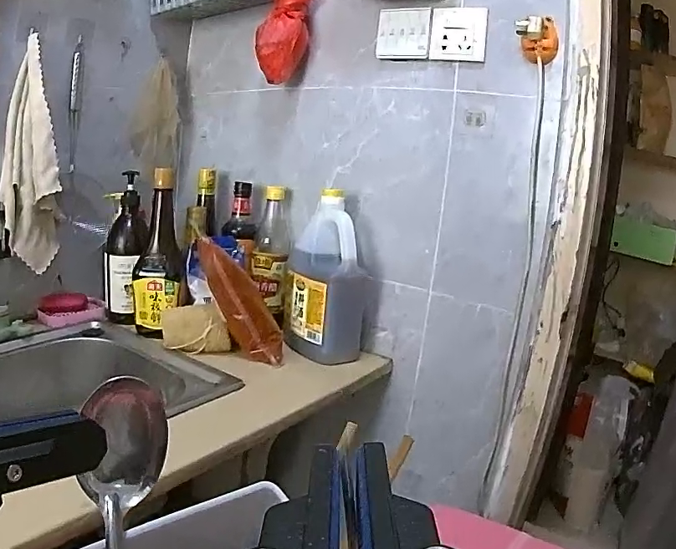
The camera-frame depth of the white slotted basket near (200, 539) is 17.6 centimetres.
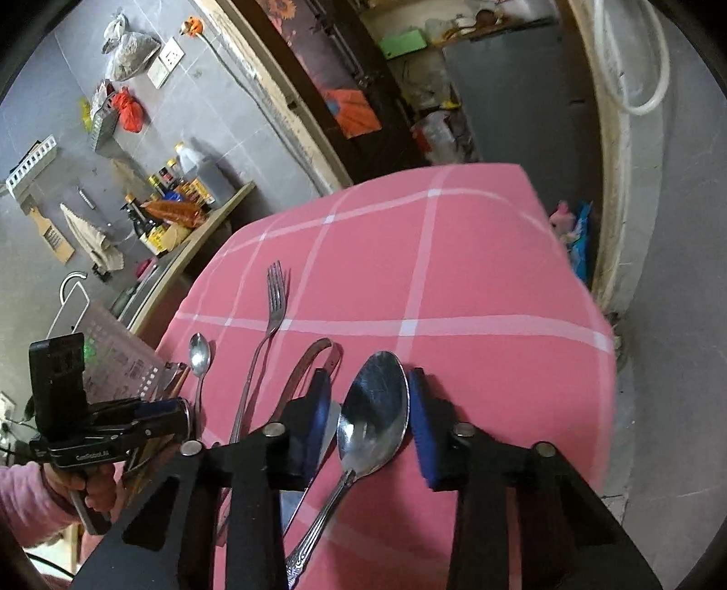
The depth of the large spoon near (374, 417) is 10.7 centimetres.
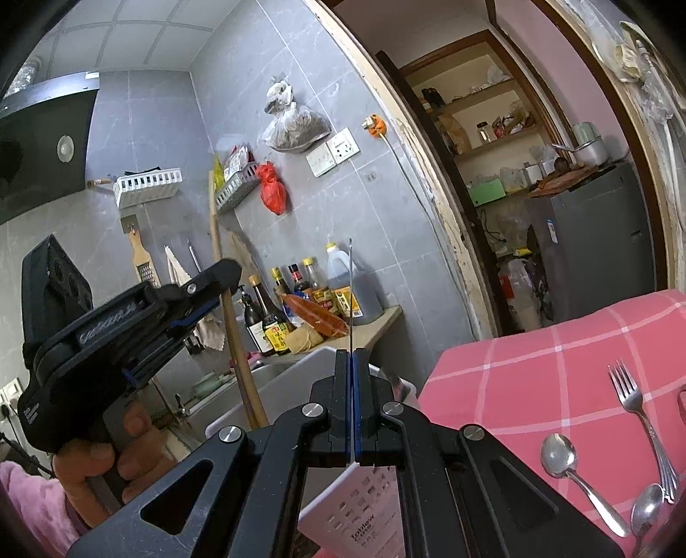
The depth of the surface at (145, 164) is 72.7 centimetres.
